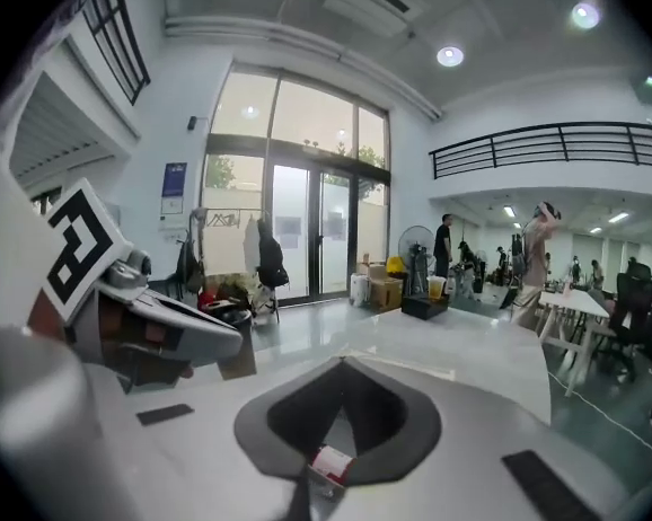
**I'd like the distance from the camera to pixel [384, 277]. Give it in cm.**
Approximately 305 centimetres.

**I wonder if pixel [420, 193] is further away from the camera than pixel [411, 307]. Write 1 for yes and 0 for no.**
1

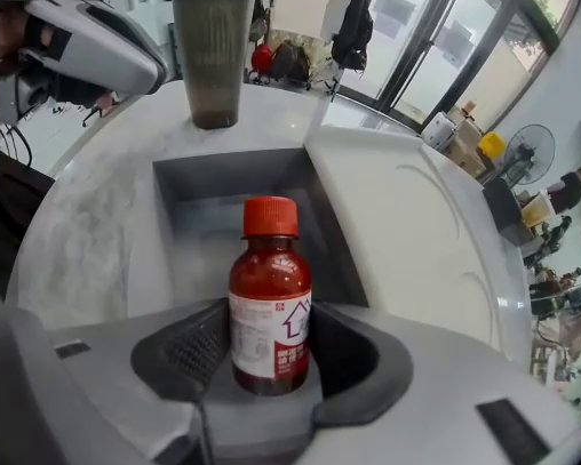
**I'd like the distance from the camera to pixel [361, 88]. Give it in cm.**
Approximately 187 centimetres.

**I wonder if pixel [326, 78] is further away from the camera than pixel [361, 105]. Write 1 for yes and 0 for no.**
0

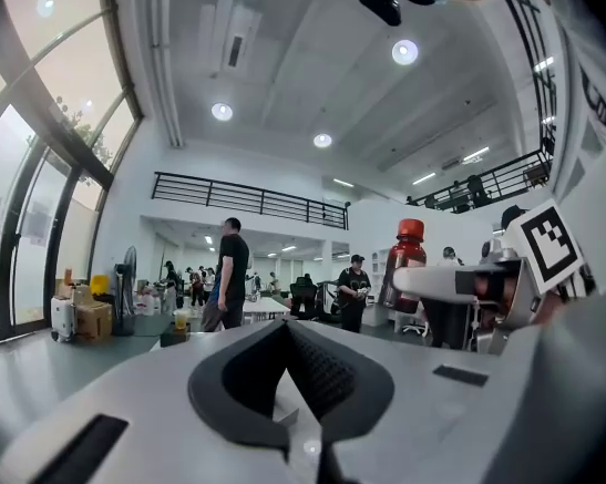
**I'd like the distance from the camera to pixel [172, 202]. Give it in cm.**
Approximately 352 centimetres.

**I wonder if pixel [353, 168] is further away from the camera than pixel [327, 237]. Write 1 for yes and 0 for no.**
1

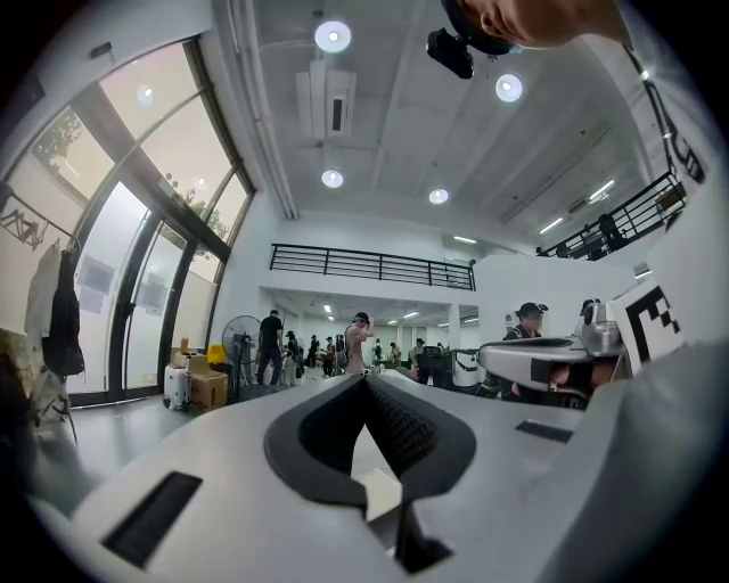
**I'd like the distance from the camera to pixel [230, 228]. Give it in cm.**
Approximately 310 centimetres.

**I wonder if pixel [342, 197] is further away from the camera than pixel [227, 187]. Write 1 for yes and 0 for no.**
1

